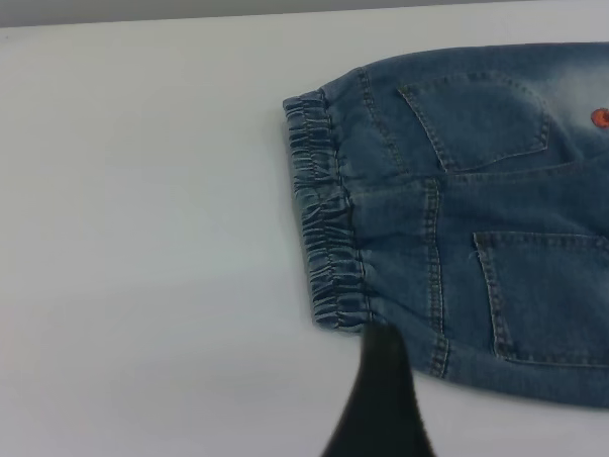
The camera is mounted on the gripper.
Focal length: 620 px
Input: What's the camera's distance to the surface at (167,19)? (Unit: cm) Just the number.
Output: 74.2
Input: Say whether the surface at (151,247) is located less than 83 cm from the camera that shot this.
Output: yes
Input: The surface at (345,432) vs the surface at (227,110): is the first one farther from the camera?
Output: no
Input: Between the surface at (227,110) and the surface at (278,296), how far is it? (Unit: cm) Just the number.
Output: 21.6
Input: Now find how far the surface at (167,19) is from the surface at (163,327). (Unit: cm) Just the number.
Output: 43.0
